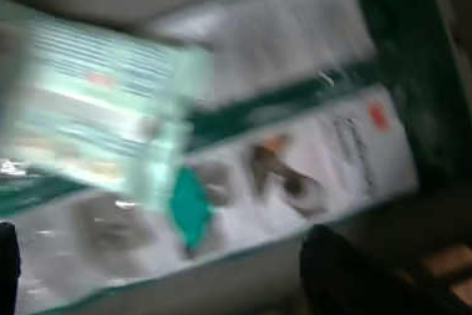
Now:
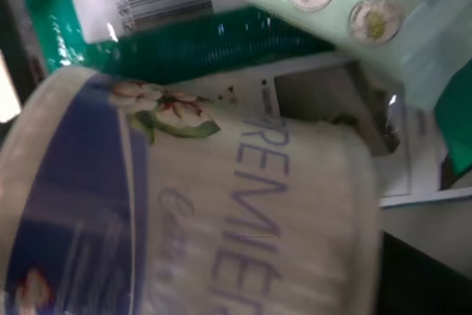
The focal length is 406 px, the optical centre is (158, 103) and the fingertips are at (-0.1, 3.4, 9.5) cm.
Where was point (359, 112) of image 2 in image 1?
[124, 219]
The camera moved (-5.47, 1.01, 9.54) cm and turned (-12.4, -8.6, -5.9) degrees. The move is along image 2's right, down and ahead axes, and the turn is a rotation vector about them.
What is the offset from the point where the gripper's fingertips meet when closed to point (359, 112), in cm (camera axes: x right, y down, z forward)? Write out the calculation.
In image 1: (124, 219)
Lens distortion: small
Without the rotation = (124, 219) rotated by (12.4, 8.6, 5.9) degrees = (178, 127)
Disparity in x = 178 − 359 = -181 px
Pixels from centre = 178 − 158 = 20 px
Depth = (focal length × move right − pixels from centre × move ahead) / disparity = (406 × (-5.47) − 20 × 9.54) / (-181) = (-2220.82 − 190.8) / (-181) = -2411.62 / (-181) = 13.3 cm
Right of the camera = (x − centre x) × depth / focal length = (359 − 158) × 13.3 / 406 = 6.6 cm
Down from the camera = (y − centre y) × depth / focal length = (112 − 103) × 13.3 / 406 = 0.3 cm
Offset = (right, down, depth) − fingertips = (6.6, 0.3, 13.3) − (-0.1, 3.4, 9.5) = (6.7, -3.1, 3.8) cm
Between the fingers? no
